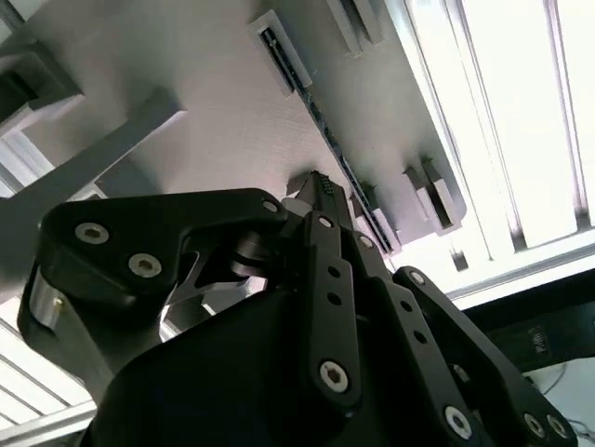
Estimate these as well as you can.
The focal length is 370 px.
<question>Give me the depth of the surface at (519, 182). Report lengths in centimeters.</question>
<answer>22.0 cm</answer>
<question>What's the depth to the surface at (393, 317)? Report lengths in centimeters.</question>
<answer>9.0 cm</answer>
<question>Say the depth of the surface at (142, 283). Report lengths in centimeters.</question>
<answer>7.1 cm</answer>
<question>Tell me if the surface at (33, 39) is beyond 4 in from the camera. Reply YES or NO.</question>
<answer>YES</answer>
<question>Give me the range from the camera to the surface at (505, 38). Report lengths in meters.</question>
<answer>0.180 m</answer>
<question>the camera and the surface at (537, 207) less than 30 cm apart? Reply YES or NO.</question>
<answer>YES</answer>
